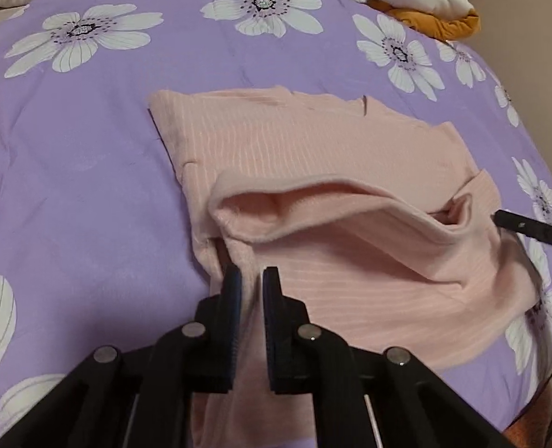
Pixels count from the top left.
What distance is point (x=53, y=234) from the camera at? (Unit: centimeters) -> That's 13.7 cm.
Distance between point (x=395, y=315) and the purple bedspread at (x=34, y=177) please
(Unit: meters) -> Close to 0.268 m.
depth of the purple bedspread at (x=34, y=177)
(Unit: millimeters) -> About 150 mm from the camera.
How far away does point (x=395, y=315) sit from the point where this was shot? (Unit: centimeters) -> It's about 17.3 cm away.
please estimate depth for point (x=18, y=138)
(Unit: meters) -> Roughly 0.158 m.
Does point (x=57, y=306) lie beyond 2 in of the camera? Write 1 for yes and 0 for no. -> 1
